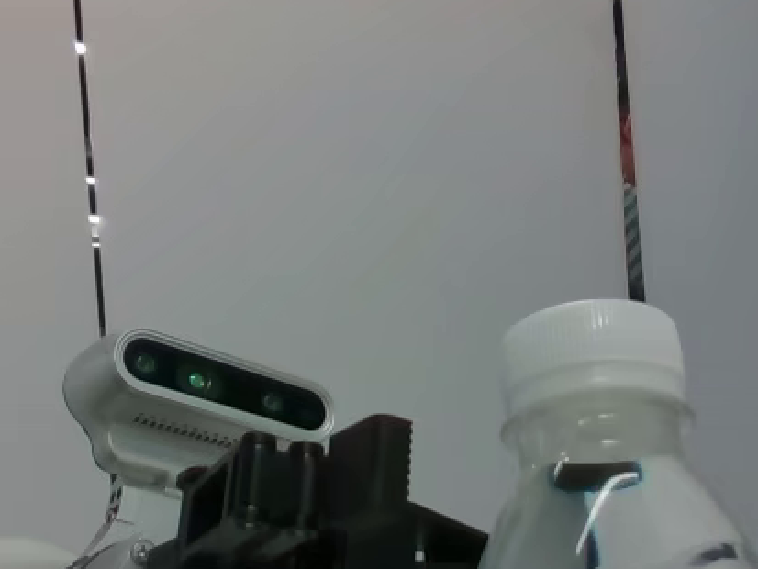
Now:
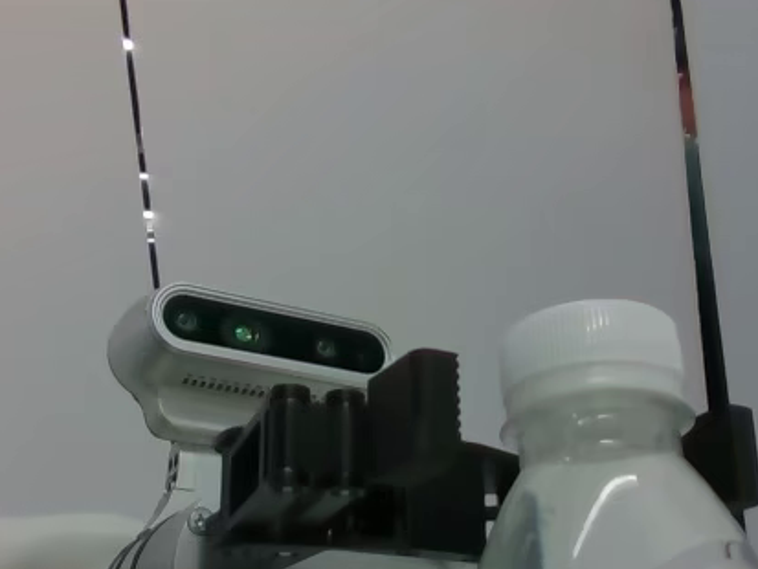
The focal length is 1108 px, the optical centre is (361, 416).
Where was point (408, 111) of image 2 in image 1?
[359, 143]
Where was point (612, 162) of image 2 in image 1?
[554, 202]
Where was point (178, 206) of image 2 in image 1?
[128, 222]
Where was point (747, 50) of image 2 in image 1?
[686, 103]
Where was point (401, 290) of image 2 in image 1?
[346, 318]
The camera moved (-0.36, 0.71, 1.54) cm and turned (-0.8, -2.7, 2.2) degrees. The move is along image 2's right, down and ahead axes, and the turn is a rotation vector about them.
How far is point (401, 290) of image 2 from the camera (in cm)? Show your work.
Match in image 1: (346, 318)
Lens distortion: small
With the camera's turn undone = (346, 318) rotated by (0.8, 2.7, -2.2) degrees = (394, 302)
Shift in y = 302 - 290 = 12 px
Pixels from centre = 302 - 416 = -114 px
Depth = (focal length * move down - pixels from centre * move ahead) / shift = (1108 * 0.71 - (-114) * 1.54) / 12 = (786.68 - (-175.56)) / 12 = 962.24 / 12 = 80.2 cm
